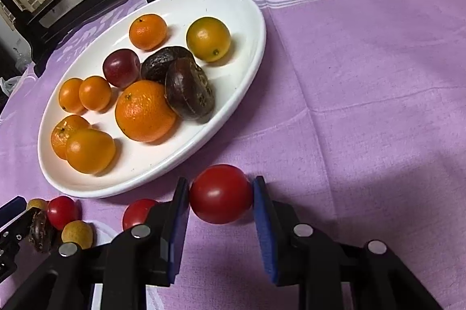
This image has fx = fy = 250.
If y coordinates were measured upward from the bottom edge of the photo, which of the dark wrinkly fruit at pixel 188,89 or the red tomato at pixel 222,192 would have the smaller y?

the red tomato

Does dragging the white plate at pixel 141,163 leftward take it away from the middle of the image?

yes

